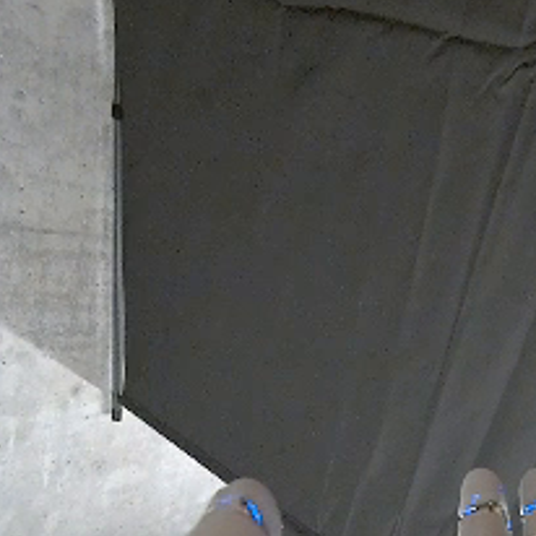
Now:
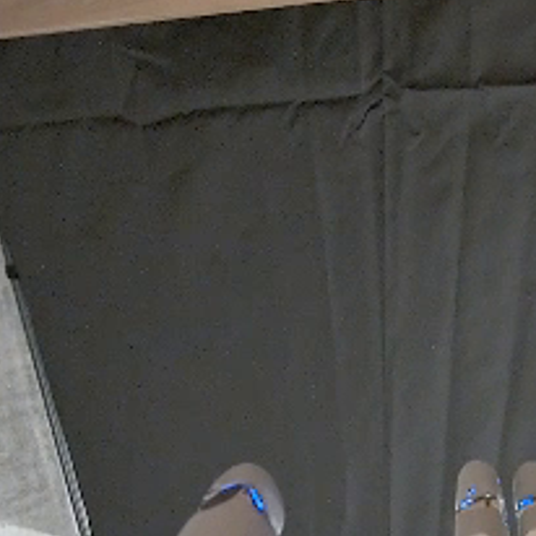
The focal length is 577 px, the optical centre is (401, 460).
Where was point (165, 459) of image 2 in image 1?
[213, 347]
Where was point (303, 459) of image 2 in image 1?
[345, 395]
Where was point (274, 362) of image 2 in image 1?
[346, 291]
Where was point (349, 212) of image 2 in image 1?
[467, 166]
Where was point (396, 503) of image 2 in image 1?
[423, 470]
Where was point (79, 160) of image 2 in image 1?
[213, 20]
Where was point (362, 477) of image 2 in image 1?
[398, 433]
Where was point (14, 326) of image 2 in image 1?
[105, 166]
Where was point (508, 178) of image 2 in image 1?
out of view
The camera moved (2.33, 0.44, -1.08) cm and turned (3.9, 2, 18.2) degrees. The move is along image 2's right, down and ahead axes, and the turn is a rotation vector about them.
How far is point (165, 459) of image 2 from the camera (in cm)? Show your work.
Match in image 1: (213, 347)
Lens distortion: small, but non-square pixels can throw off triangulation
Depth ~ 110.1 cm
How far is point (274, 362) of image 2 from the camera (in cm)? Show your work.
Match in image 1: (346, 291)
Lens distortion: small, but non-square pixels can throw off triangulation
Depth ~ 92.5 cm
